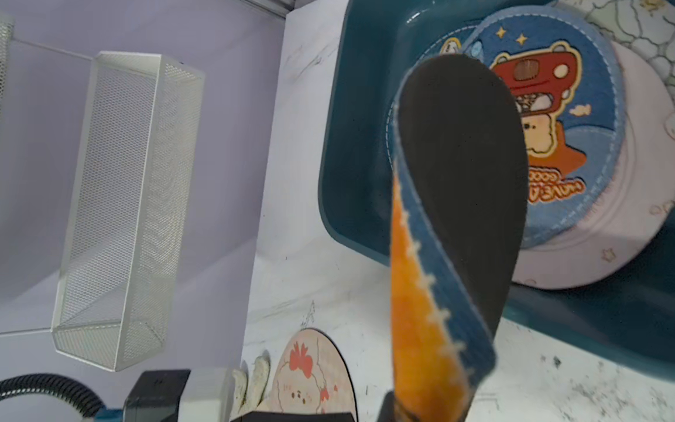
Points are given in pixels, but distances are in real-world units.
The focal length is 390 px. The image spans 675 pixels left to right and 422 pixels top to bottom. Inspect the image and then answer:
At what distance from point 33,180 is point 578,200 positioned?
588 mm

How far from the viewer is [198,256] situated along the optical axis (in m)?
0.66

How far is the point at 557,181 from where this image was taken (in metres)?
0.26

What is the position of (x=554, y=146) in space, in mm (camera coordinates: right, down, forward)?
(158, -44, 260)

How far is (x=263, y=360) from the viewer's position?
0.61 meters

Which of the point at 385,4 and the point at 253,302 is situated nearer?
the point at 385,4

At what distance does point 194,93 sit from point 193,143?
5.6cm

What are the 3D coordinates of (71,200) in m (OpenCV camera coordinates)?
(-0.316, -0.014, 0.556)

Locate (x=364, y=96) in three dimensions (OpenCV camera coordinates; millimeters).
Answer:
(30, -111, 406)

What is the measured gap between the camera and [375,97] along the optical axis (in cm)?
41.4

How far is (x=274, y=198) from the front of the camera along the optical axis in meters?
0.63

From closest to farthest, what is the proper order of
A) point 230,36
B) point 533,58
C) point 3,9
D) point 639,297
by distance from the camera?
point 639,297 < point 533,58 < point 3,9 < point 230,36

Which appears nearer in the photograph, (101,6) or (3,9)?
(3,9)

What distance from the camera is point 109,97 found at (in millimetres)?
554

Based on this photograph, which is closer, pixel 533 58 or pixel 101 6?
pixel 533 58

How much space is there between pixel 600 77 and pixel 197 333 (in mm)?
641

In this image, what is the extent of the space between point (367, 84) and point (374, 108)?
2.4 cm

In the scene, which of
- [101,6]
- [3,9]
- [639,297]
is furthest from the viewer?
[101,6]

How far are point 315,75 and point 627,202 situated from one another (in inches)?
17.37

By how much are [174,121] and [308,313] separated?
266mm

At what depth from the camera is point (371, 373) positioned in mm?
428

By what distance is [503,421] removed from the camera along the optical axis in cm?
29.9

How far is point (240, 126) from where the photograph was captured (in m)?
0.67
